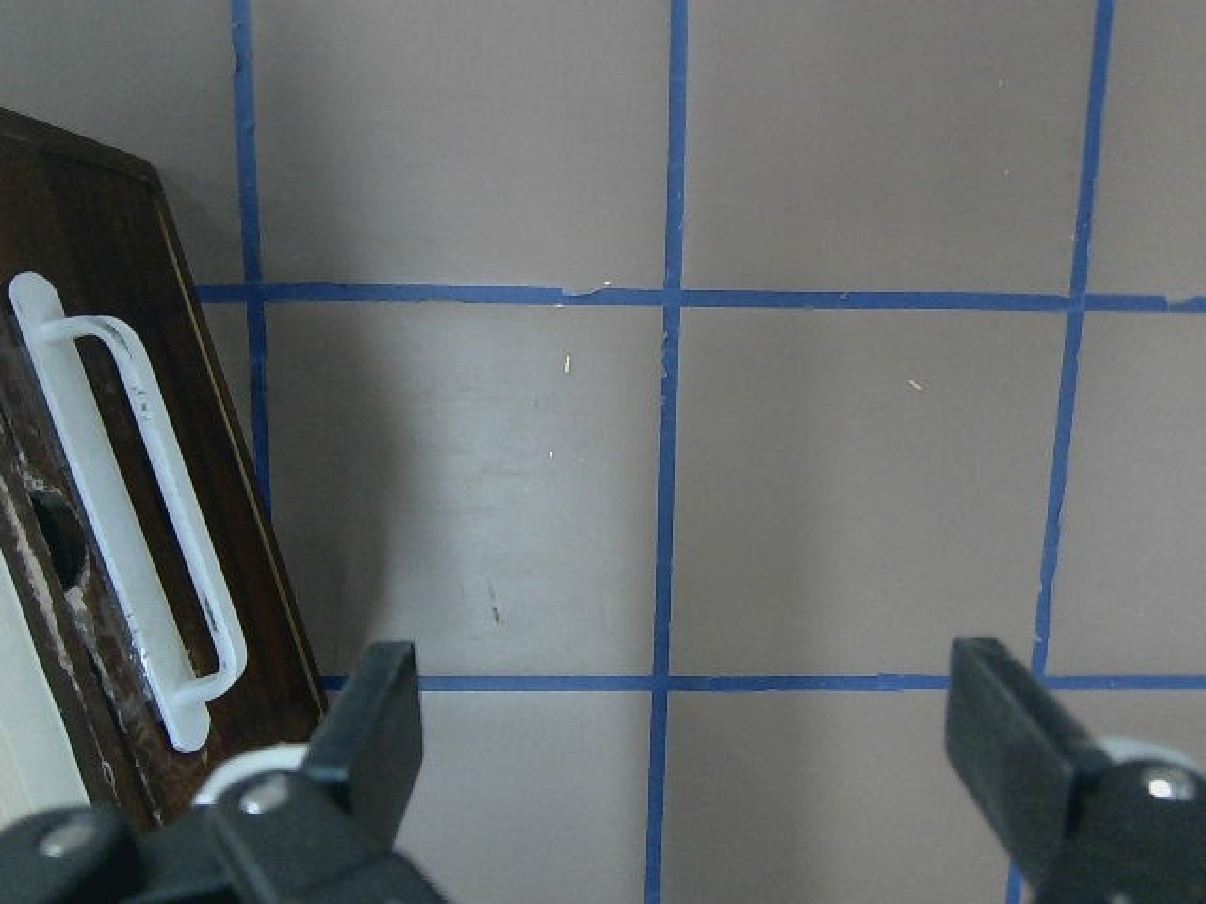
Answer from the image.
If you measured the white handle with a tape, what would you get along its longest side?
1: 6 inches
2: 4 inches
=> 1: 6 inches
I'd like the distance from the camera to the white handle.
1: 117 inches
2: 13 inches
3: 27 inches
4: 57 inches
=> 2: 13 inches
